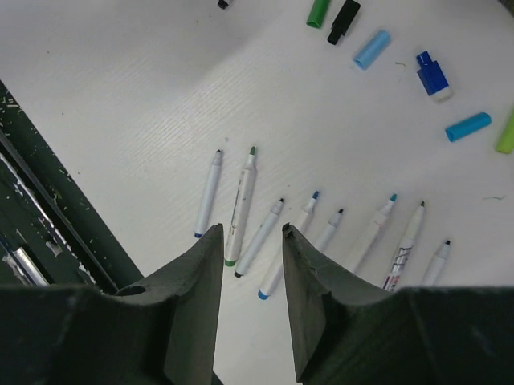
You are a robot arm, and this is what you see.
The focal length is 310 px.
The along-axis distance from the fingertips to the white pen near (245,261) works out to 54 mm.
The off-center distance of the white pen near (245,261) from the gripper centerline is 9 mm left.
